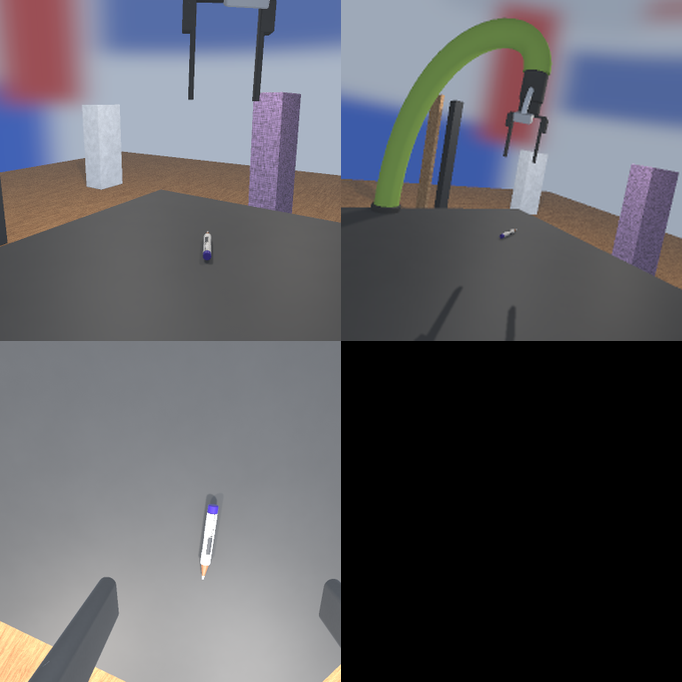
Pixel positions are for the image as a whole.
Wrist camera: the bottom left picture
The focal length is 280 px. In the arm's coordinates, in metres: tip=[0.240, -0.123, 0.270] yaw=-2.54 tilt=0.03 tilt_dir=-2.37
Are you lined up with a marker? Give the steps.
Marker: pixel (208, 538)
Spot straight below the gripper: (200, 494)
Gap right in the image ≈ 0.011 m
Gap up in the image ≈ -0.051 m
Image right, in the arm's axes = (cos(yaw), sin(yaw)) = (cos(-2.54), sin(-2.54)) = (-0.824, -0.566)
Image up, in the arm's axes = (-sin(yaw), cos(yaw)) = (0.566, -0.824)
Move = gap right * image right + gap up * image up = 0.011 * (-0.824, -0.566) + (-0.051) * (0.566, -0.824) = (-0.038, 0.036) m
Goal = tip + move = (0.240, -0.123) + (-0.038, 0.036) = (0.202, -0.087) m
Length of the move = sqrt((-0.038)^2 + 0.036^2) = 0.052 m
Lined up (within 0.02 m)? 0.052 >= 0.02, so no
